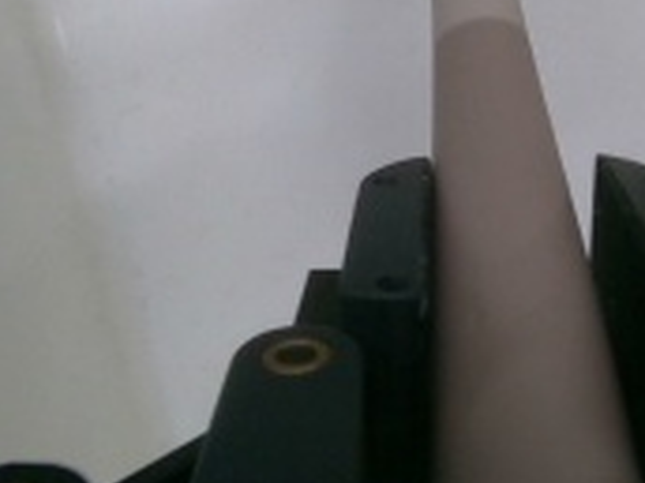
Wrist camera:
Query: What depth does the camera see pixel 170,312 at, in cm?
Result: approximately 20.4 centimetres
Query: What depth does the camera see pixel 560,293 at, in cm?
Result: approximately 8.3 centimetres
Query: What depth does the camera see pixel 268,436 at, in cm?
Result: approximately 6.3 centimetres
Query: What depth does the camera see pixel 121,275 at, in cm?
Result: approximately 20.8 centimetres
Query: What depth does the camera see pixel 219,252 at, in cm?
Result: approximately 20.6 centimetres
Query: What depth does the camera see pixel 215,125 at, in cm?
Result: approximately 21.8 centimetres
